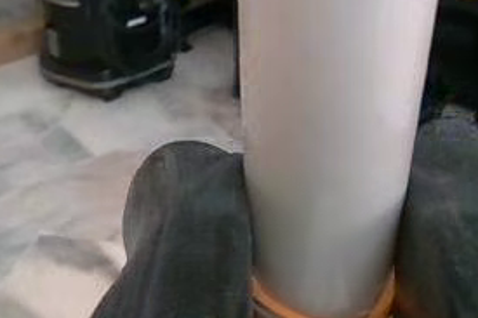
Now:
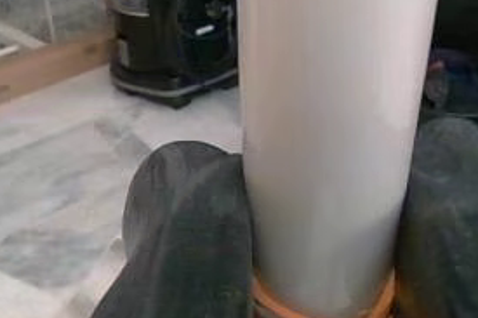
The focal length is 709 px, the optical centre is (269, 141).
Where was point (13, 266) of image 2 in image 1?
out of view
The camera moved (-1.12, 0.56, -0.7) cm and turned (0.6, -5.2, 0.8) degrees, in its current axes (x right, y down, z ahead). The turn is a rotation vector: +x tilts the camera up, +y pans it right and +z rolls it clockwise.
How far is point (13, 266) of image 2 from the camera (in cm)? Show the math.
In image 1: out of view, so can't triangulate
Estimated depth ≈ 128.1 cm
